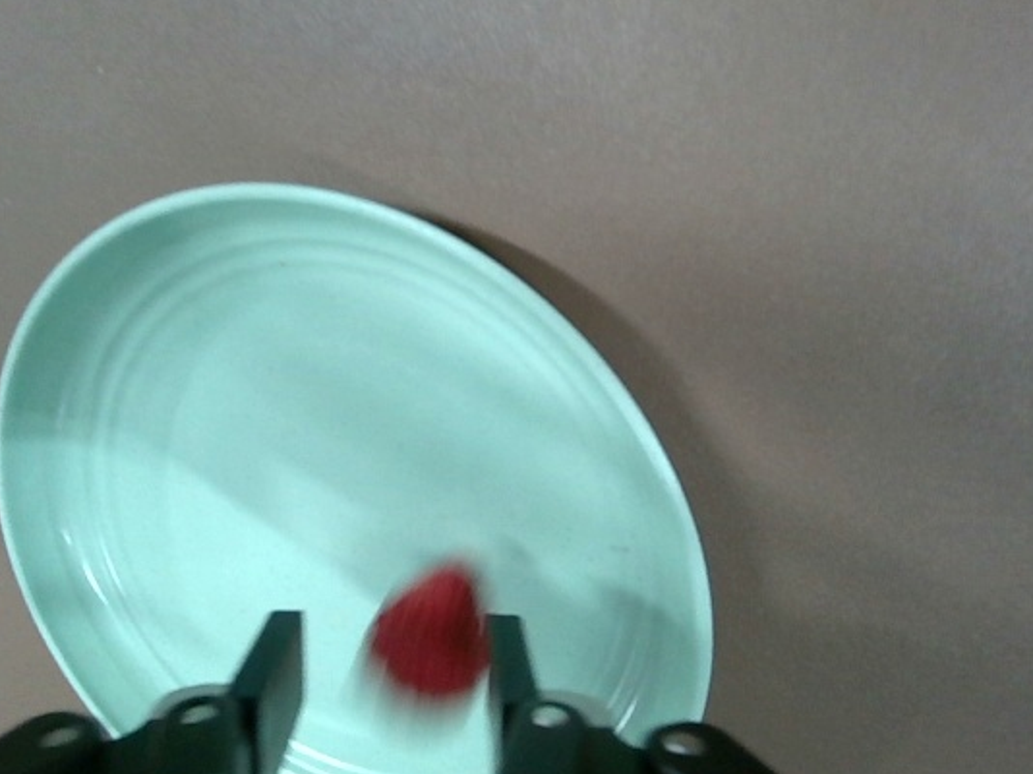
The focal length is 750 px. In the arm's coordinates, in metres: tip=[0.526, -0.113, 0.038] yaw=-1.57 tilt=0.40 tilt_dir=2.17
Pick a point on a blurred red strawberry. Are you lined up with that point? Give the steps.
Blurred red strawberry: at (428, 631)
Where the gripper would land: (420, 635)
Error right in the picture: about 0.002 m
Error up in the picture: about 0.001 m
Picture right, in the arm's axes = (cos(yaw), sin(yaw)) = (cos(-1.57), sin(-1.57)) = (0.001, -1.000)
Picture up, in the arm's axes = (-sin(yaw), cos(yaw)) = (1.000, 0.001)
Move = error right * picture right + error up * picture up = 0.002 * (0.001, -1.000) + 0.001 * (1.000, 0.001) = (0.001, -0.002) m
Target = tip + move = (0.526, -0.113) + (0.001, -0.002) = (0.527, -0.115) m
Length of the move = sqrt(0.001^2 + (-0.002)^2) = 0.002 m
Lined up (within 0.02 m)? 0.002 < 0.02, so yes
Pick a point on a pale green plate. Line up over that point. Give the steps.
Pale green plate: at (296, 411)
Where the gripper would land: (420, 635)
Error right in the picture: about -0.042 m
Error up in the picture: about 0.046 m
Picture right, in the arm's axes = (cos(yaw), sin(yaw)) = (cos(-1.57), sin(-1.57)) = (0.001, -1.000)
Picture up, in the arm's axes = (-sin(yaw), cos(yaw)) = (1.000, 0.001)
Move = error right * picture right + error up * picture up = -0.042 * (0.001, -1.000) + 0.046 * (1.000, 0.001) = (0.046, 0.042) m
Target = tip + move = (0.526, -0.113) + (0.046, 0.042) = (0.572, -0.071) m
Length of the move = sqrt(0.046^2 + 0.042^2) = 0.062 m
Lined up already (within 0.02 m)? 0.062 >= 0.02, so no
